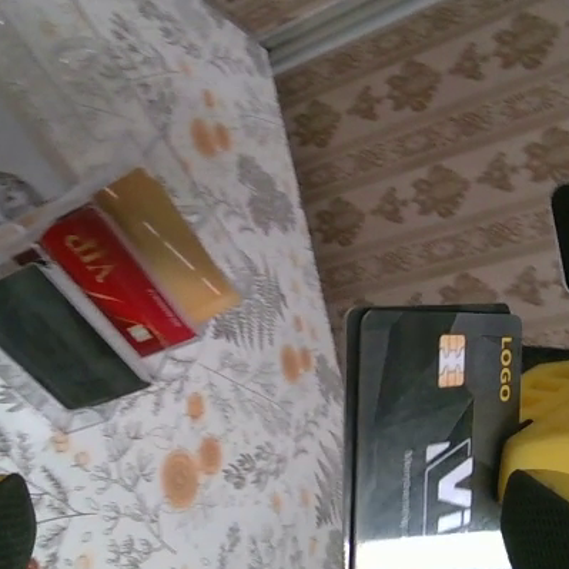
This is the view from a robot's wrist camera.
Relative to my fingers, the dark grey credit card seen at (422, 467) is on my right.
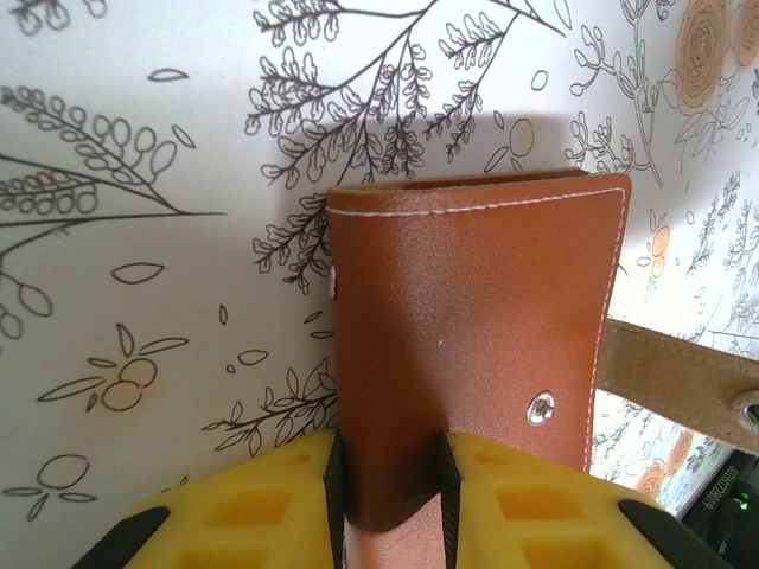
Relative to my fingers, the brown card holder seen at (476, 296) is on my right.
